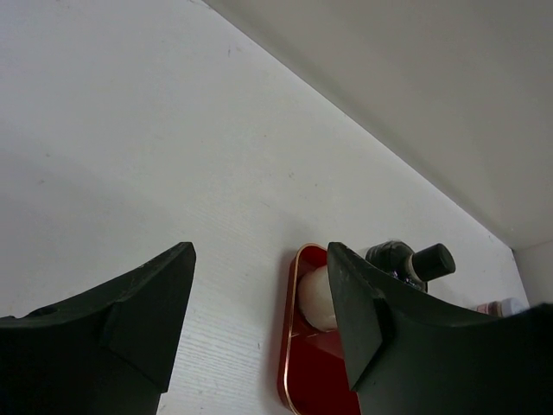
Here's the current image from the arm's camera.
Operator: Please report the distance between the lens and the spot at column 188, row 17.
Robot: 435 millimetres
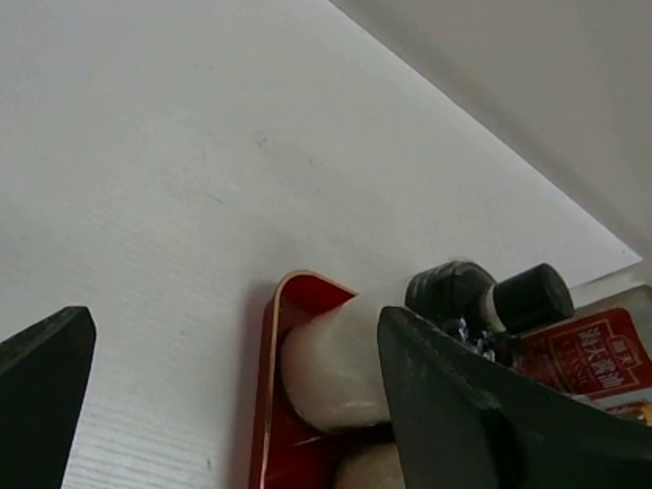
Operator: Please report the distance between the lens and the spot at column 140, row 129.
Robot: 334 millimetres
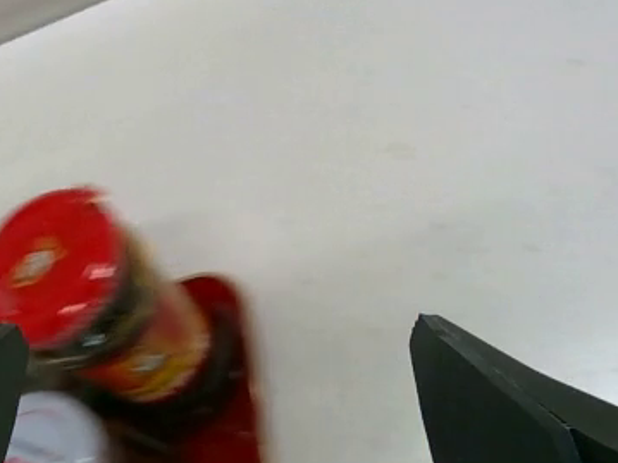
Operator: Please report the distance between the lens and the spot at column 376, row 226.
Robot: 376 millimetres
